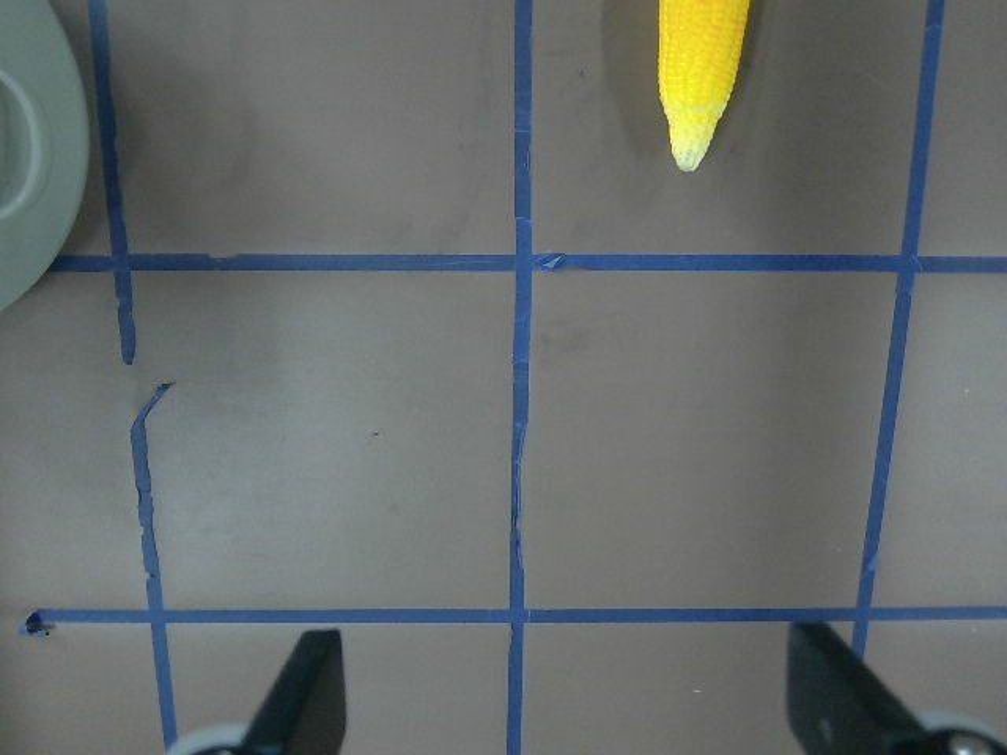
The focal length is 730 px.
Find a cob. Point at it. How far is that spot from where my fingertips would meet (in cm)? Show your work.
Where the fingertips would meet: at (561, 642), depth ~ 16.0 cm
Cob: at (700, 40), depth ~ 37.6 cm
Forward = object depth - fingertip depth = 37.6 - 16.0 = 21.6 cm
Right of the fingertips ~ 8.9 cm
Down from the fingertips ~ -23.3 cm
Total distance = sqrt(forward**2 + right**2 + down**2) = sqrt(21.6**2 + 8.9**2 + (-23.3)**2) = 33.0 cm
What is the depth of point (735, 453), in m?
0.47
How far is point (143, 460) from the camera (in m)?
0.47
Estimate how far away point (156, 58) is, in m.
0.41
